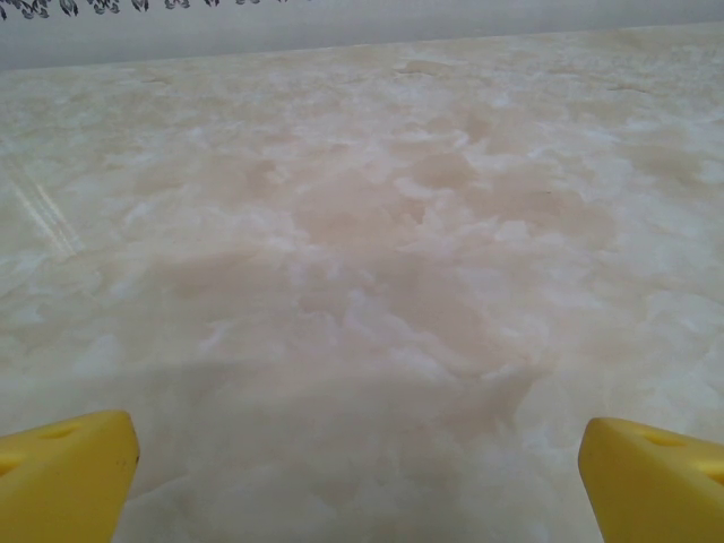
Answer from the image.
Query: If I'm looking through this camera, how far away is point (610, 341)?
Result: Estimated at 182 millimeters.
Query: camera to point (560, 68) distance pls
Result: The depth is 352 millimeters.
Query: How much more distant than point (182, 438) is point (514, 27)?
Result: Around 249 millimeters deeper.
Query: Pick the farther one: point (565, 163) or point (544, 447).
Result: That's point (565, 163).
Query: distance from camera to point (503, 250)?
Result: Close to 219 millimeters.
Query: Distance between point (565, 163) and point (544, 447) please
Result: Around 180 millimeters.
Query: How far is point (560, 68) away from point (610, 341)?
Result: It comes to 264 millimeters.
